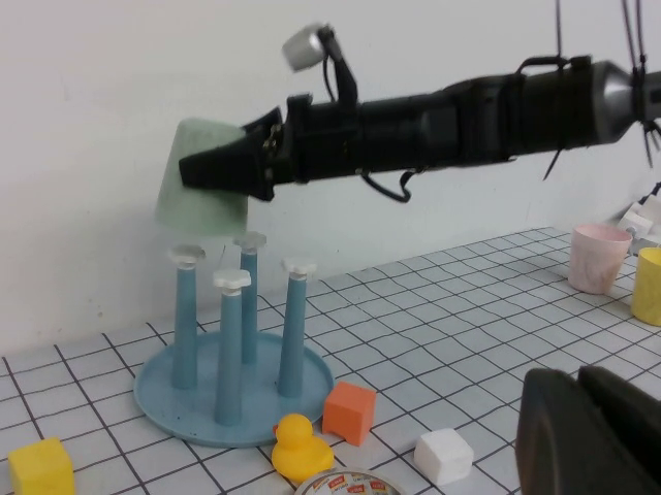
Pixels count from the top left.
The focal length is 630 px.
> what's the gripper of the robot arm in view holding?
it's holding a pale green cup-shaped thing, tilted over the blue posts.
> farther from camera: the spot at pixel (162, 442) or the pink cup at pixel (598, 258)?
pink cup at pixel (598, 258)
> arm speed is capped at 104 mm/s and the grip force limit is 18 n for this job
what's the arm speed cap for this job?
the arm speed is capped at 104 mm/s.
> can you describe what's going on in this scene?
a black robot arm is reaching over a table with a white surface marked by a dark grid. below it there's a round blue base with four upright posts, and around that are a yellow duck, some colored blocks and a couple of cups. a plain white wall is behind it all.
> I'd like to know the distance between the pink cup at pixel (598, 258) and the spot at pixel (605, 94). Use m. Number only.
0.60
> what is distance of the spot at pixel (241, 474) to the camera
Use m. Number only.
0.52
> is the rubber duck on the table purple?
no, it's yellow
